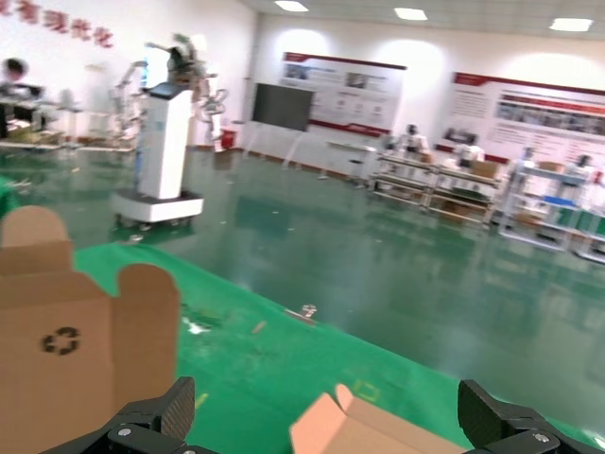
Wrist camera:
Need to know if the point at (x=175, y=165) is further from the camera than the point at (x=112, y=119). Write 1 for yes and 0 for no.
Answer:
0
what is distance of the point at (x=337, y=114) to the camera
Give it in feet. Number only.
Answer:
20
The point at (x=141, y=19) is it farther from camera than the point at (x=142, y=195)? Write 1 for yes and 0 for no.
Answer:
1
